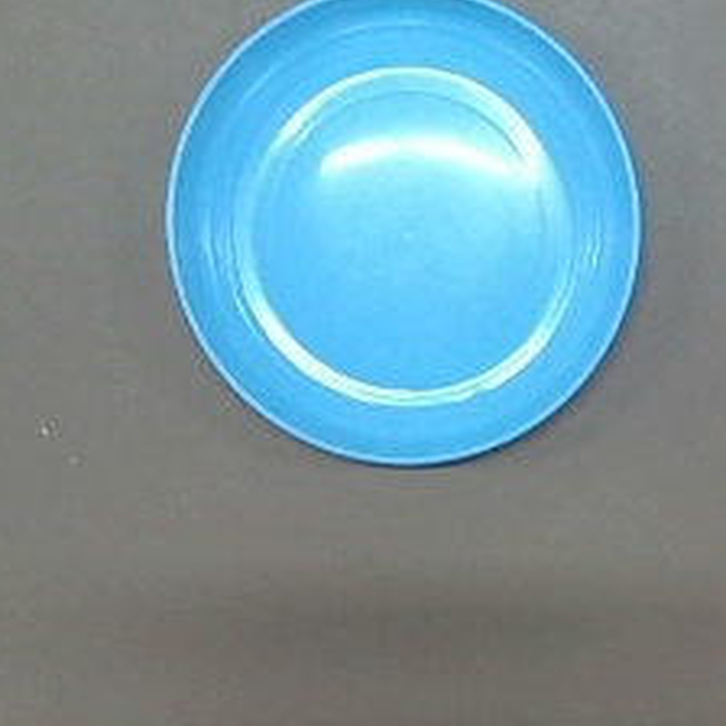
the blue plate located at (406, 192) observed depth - 21.1 inches
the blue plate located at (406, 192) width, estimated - 7.8 inches
